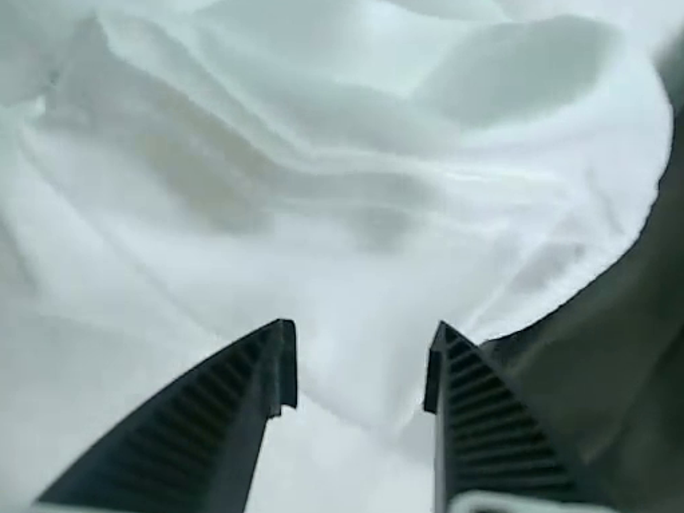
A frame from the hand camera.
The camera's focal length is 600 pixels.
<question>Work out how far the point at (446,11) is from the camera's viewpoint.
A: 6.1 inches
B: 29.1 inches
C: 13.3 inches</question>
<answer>A</answer>
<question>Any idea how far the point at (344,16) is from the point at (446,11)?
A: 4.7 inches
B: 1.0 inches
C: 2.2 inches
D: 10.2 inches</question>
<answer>B</answer>
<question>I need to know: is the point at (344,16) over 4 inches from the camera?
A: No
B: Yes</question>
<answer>B</answer>
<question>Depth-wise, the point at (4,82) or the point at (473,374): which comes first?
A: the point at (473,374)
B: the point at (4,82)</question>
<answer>A</answer>
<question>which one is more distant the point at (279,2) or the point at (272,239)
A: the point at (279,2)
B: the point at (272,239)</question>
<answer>B</answer>
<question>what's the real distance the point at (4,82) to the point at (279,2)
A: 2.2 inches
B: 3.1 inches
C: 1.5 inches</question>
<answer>B</answer>
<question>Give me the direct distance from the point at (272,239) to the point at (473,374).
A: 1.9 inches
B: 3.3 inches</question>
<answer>B</answer>
